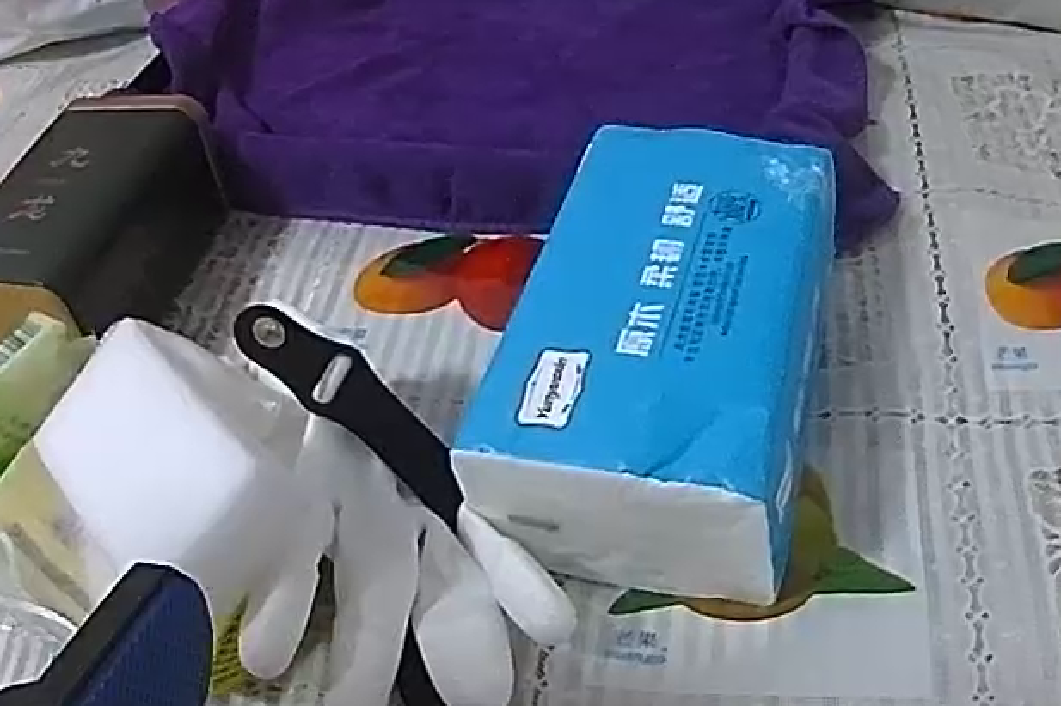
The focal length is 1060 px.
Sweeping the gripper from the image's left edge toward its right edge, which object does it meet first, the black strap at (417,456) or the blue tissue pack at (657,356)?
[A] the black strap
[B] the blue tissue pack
A
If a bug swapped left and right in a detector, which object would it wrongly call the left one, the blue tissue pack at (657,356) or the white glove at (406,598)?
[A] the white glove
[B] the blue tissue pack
B
